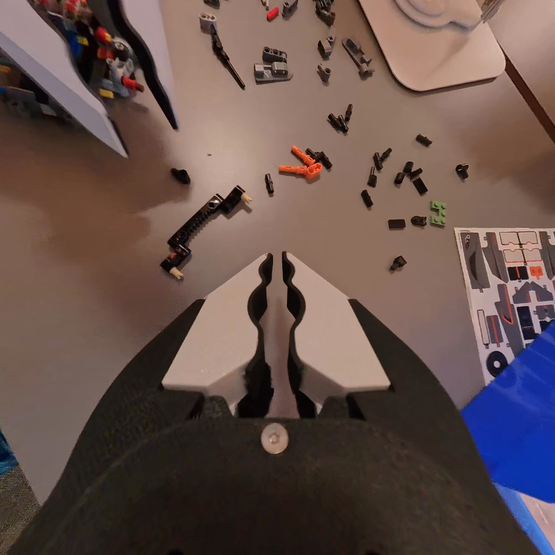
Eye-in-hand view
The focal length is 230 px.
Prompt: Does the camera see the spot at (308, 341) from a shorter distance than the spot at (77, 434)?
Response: Yes

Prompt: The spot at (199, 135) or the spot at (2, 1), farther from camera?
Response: The spot at (199, 135)

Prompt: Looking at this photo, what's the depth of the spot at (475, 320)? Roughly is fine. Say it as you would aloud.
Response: Twenty-two centimetres

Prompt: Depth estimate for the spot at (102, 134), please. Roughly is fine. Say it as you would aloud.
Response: Thirteen centimetres

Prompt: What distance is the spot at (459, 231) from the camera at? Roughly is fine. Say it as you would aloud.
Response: Twenty-three centimetres

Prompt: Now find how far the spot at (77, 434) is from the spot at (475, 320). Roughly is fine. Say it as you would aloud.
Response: Thirty-three centimetres

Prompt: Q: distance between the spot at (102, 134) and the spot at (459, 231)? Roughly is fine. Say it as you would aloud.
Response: Thirty centimetres

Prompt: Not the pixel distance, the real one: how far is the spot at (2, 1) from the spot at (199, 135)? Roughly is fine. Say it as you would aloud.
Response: Twelve centimetres

